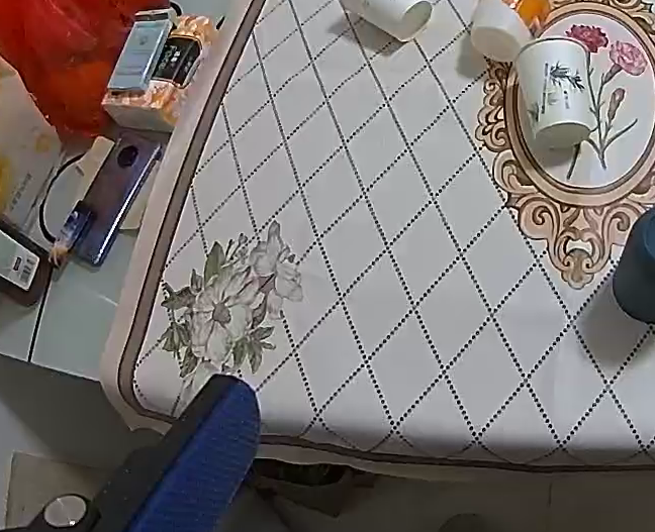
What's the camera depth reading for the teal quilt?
The camera can't see the teal quilt from here.

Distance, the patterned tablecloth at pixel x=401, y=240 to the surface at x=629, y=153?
23.0 cm

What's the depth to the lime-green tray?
I can't spot any lime-green tray.

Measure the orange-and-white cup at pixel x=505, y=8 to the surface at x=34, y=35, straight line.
54.7 cm

